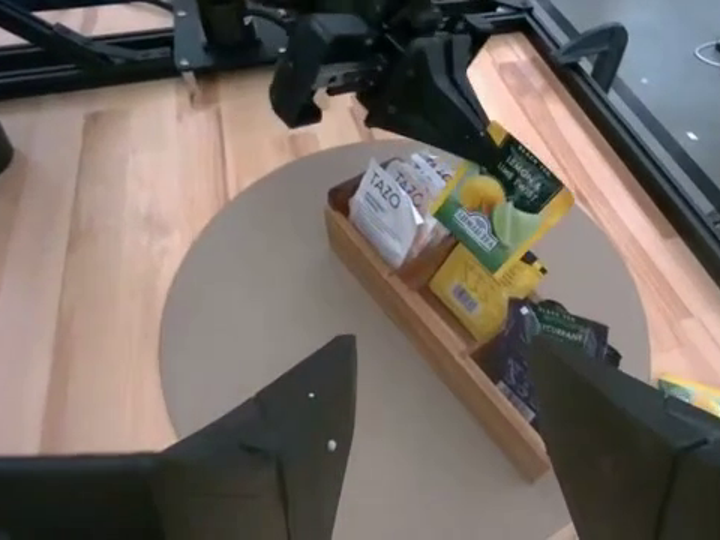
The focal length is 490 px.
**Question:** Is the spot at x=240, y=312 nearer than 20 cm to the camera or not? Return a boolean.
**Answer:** False

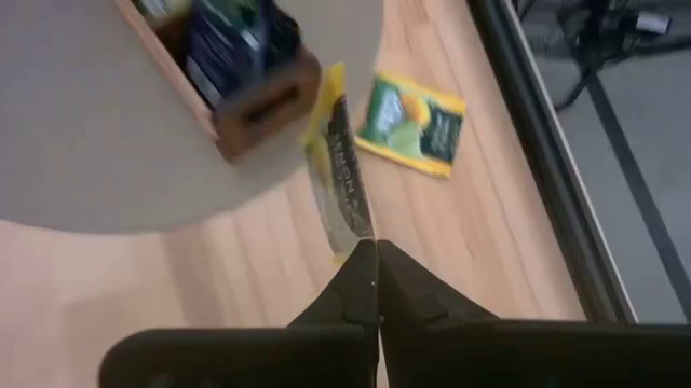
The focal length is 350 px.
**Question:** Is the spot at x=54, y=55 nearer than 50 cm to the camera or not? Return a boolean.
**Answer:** True

